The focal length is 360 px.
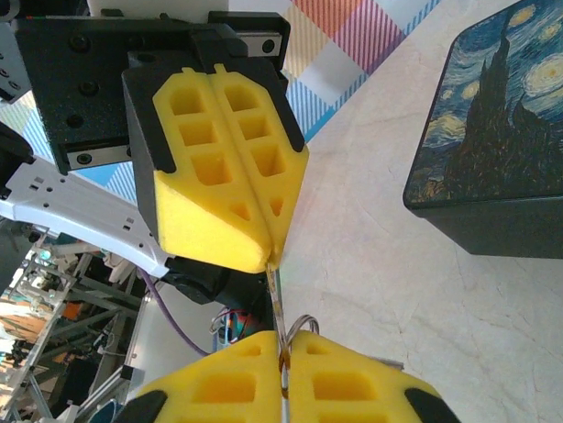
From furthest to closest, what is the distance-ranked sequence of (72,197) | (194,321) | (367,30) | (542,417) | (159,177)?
(194,321) > (367,30) > (72,197) > (542,417) > (159,177)

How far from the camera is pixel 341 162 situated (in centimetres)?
54.1

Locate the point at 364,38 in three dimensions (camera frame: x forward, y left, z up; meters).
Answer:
(0.625, -0.144, 0.299)

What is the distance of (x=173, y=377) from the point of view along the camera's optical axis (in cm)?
6.8

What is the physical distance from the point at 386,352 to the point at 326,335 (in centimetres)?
8.3

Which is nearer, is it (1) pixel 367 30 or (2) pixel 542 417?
(2) pixel 542 417

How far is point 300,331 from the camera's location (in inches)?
3.49

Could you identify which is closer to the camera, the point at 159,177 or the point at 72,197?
the point at 159,177

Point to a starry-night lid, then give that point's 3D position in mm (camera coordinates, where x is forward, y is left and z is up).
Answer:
(492, 159), at (226, -133, 33)

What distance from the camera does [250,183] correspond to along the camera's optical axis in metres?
0.107

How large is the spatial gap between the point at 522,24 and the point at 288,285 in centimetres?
37.1

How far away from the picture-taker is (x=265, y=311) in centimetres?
49.5

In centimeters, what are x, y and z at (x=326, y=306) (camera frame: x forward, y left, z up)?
(41.2, -5.2, -10.8)

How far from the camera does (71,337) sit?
3.400m

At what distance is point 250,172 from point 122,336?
3928mm

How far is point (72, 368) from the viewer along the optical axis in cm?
328.6

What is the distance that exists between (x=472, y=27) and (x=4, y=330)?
4.254 m

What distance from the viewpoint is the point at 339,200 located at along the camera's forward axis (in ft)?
1.629
